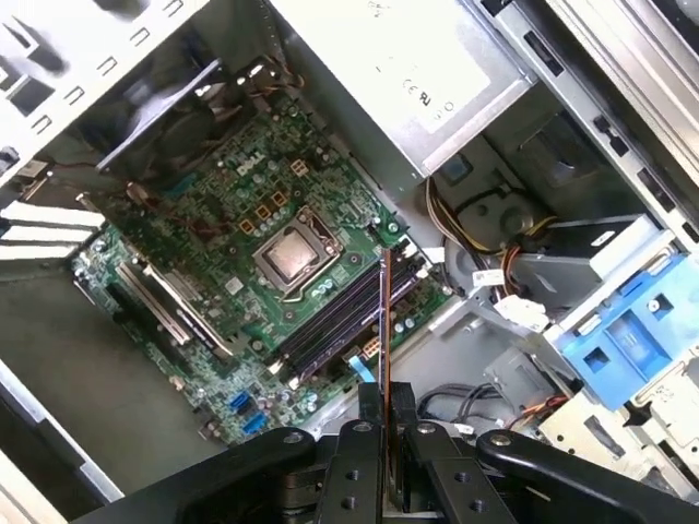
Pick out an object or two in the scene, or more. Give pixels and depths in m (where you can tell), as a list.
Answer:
- ram [386,317]
- bare processor [292,257]: 0.371 m

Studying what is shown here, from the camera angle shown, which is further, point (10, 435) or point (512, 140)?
point (512, 140)

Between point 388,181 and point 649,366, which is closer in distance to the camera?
point 649,366

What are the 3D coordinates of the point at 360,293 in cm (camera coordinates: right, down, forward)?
(0.9, 2.3, 37.1)

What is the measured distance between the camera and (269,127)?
1.222 feet

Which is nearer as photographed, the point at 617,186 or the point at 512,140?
the point at 617,186

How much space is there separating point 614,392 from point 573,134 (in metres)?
0.14

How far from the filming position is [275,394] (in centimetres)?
38.1

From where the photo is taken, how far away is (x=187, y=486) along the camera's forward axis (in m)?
0.09

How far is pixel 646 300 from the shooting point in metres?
0.22

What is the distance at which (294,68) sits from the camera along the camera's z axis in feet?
0.99

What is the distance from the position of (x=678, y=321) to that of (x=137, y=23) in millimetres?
316

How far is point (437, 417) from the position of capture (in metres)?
0.39

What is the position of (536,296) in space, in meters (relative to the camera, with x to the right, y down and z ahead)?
(0.157, 0.025, 0.361)

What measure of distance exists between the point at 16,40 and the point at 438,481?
46.3 centimetres

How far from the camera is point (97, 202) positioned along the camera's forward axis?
0.31 metres

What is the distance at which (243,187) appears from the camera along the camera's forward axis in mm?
374

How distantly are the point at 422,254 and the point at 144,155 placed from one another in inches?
8.92
